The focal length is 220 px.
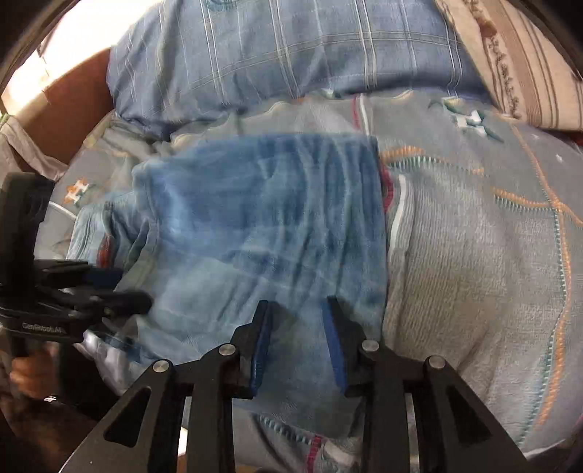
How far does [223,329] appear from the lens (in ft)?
0.41

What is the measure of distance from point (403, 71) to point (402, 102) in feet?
0.33

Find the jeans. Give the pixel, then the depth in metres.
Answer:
(273, 203), 0.152 metres

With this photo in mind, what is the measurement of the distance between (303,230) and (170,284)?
112 mm

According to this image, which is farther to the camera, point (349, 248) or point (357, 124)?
point (357, 124)

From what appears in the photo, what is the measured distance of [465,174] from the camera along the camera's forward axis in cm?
13.5

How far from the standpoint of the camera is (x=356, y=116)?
0.23 metres

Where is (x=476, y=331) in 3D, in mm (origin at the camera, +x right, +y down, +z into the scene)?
(95, 44, 82)

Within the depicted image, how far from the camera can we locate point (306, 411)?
92 mm

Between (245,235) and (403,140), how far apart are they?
0.547ft

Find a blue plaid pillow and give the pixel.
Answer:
(291, 47)

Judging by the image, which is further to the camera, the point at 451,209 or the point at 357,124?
the point at 357,124

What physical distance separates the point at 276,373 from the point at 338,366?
44 millimetres

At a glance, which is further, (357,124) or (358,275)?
(357,124)

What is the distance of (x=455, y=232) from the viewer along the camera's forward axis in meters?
0.11

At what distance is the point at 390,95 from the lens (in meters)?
0.27

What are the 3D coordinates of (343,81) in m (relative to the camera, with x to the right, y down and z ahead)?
(0.088, -0.294, 0.311)

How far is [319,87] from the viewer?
337 millimetres

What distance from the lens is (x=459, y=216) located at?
4.59 inches
